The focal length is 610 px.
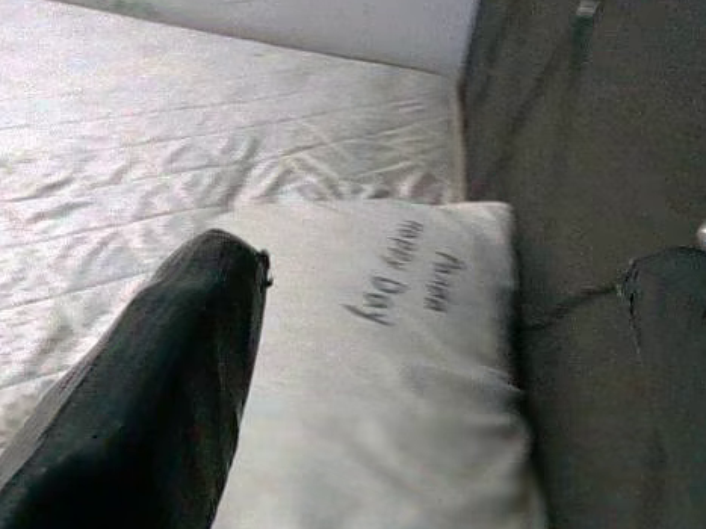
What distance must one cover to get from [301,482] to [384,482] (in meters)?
0.044

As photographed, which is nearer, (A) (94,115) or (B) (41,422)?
(B) (41,422)

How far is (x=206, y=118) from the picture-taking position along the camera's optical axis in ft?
3.343

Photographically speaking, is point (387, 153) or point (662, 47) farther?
point (387, 153)

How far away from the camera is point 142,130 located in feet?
3.153

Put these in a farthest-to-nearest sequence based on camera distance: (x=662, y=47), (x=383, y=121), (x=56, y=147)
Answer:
(x=383, y=121) → (x=56, y=147) → (x=662, y=47)

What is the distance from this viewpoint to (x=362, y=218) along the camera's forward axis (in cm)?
56.1

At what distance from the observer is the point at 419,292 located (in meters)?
0.481

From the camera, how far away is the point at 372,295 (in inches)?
18.26

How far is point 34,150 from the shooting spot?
34.63 inches

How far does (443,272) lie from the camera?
0.514 m

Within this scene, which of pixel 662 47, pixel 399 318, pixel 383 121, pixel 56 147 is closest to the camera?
pixel 662 47

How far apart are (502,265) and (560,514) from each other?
0.237 metres

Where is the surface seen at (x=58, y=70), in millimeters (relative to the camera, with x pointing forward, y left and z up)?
(1090, 499, 332)

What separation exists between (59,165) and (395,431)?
0.683 meters

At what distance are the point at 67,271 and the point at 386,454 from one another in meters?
0.482

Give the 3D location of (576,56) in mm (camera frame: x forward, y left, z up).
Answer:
(482, -180, 167)

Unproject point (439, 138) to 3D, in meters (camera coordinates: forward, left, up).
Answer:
(1.056, -0.149, 0.217)

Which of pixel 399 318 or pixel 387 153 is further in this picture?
pixel 387 153

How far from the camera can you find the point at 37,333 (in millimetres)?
620

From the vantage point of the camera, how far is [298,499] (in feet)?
1.084

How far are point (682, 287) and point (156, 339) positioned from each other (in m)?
0.069

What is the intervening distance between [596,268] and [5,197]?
0.708 metres
